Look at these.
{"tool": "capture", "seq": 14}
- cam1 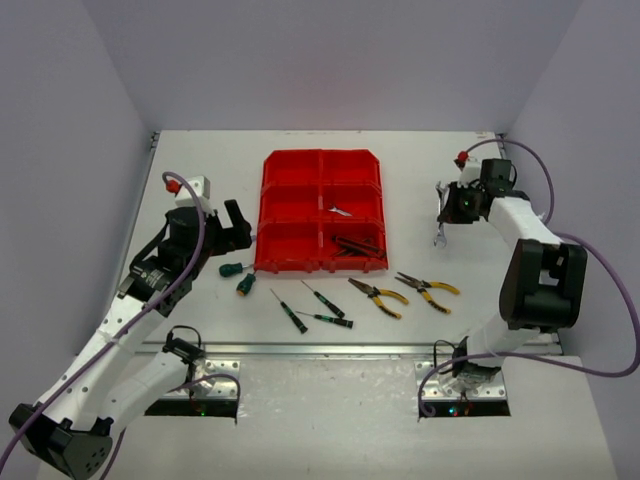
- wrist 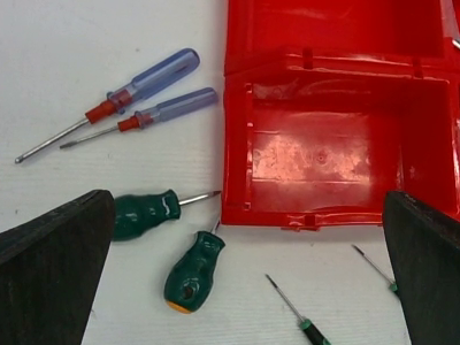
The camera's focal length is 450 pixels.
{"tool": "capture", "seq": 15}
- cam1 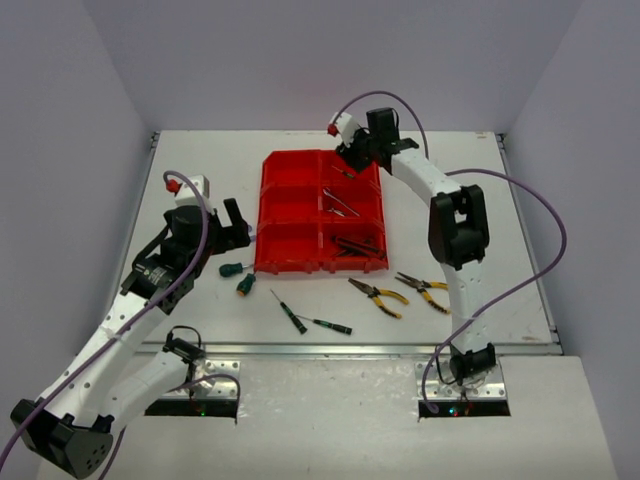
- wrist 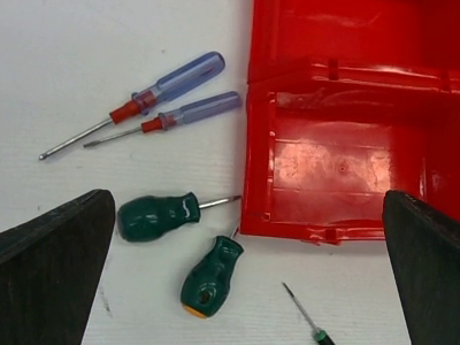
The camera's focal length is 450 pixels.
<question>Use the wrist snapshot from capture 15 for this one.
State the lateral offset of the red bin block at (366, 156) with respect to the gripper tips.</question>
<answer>9.5 centimetres to the right</answer>
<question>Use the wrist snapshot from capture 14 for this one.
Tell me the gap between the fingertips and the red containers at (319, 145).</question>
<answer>~25.2 centimetres</answer>
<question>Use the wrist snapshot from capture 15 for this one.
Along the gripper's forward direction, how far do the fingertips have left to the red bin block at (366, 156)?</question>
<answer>~16.4 centimetres</answer>
